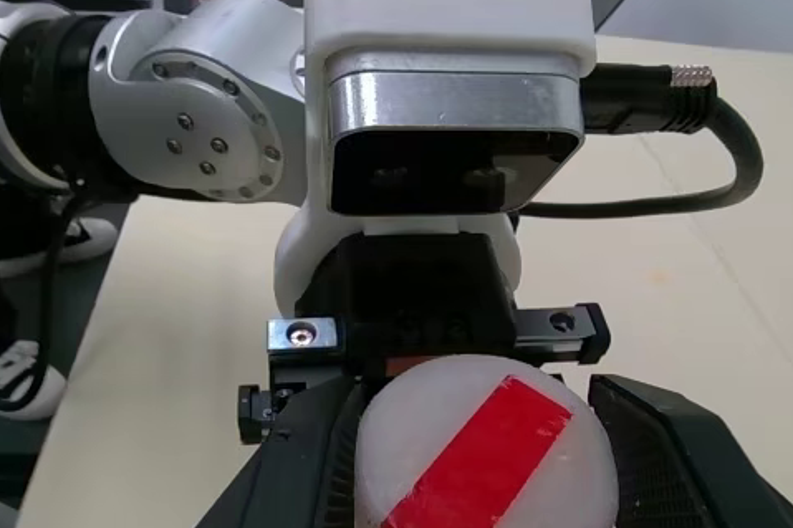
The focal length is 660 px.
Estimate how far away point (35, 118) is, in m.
0.215
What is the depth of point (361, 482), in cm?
8.5
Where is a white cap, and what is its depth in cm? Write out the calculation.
Position in the image: (489, 489)
Edge pixels: (355, 496), (615, 500)
Apparent size = √((615 - 355)² + (500 - 496)²) = 260 px
Real size ≈ 3.3 cm
Distance = focal length × real size / apparent size = 660 × 3.3 / 260 = 8.4 cm
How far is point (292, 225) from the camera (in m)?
0.156
